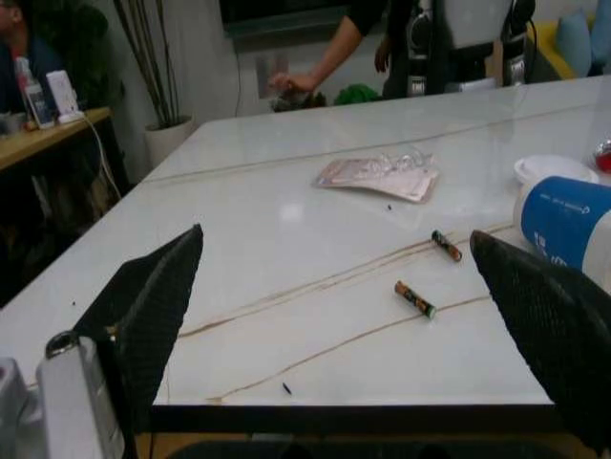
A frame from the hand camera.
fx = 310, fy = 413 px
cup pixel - (x=562, y=220)
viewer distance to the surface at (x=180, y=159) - 69.8 cm.
